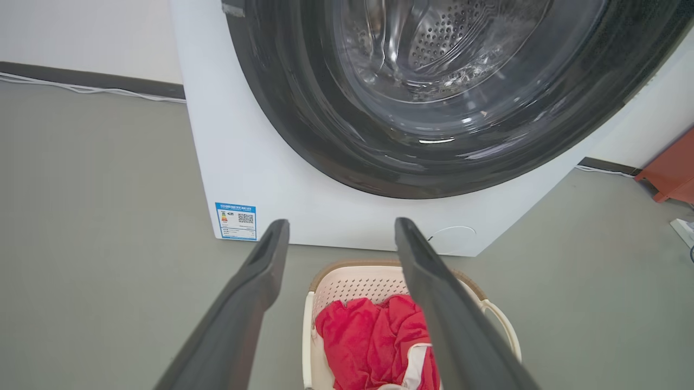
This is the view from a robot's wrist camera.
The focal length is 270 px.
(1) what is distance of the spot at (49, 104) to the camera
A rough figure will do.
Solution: 79 cm
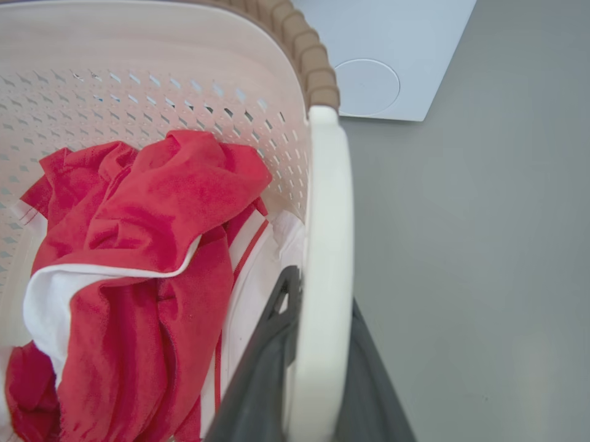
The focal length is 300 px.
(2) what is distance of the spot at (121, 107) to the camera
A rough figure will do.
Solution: 19 cm
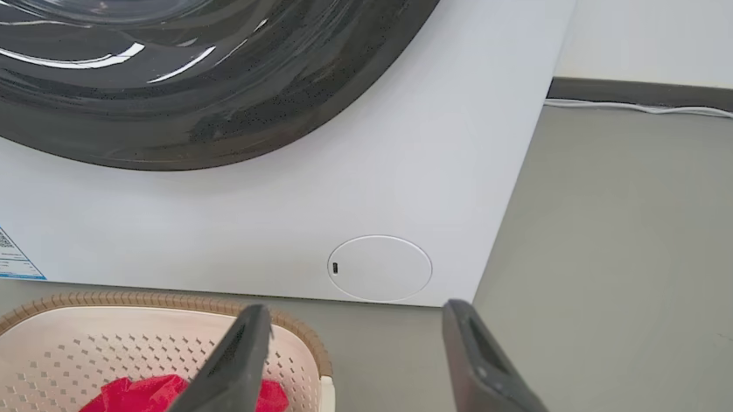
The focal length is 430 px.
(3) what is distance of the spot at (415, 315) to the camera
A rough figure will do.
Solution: 52 cm
